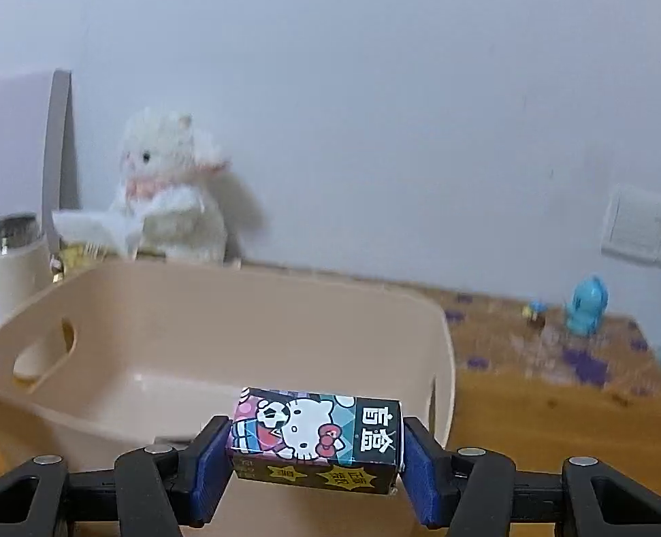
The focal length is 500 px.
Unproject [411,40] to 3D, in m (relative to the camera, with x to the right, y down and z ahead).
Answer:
(0.099, -0.279, 0.574)

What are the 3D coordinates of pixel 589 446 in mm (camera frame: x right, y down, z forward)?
(230, 152, 387)

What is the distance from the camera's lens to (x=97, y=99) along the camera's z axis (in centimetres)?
68.2

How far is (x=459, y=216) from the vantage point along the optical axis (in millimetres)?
642

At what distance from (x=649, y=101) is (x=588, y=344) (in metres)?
0.32

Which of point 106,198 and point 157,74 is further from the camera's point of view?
point 106,198

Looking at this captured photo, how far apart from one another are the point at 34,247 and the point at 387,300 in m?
0.31

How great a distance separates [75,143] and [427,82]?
20.93 inches

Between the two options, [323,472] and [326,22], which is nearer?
[323,472]

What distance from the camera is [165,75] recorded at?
650mm

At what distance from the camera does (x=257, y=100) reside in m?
0.64

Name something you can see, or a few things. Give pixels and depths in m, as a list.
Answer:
- dark cartoon box (316, 440): 0.122 m

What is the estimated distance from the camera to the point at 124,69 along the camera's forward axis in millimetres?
657

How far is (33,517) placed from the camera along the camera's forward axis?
0.204 feet

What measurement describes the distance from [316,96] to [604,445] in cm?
51.3

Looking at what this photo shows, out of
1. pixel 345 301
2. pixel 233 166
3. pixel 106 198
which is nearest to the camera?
pixel 345 301

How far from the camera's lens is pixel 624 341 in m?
0.57

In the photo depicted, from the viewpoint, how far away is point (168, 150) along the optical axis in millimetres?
584
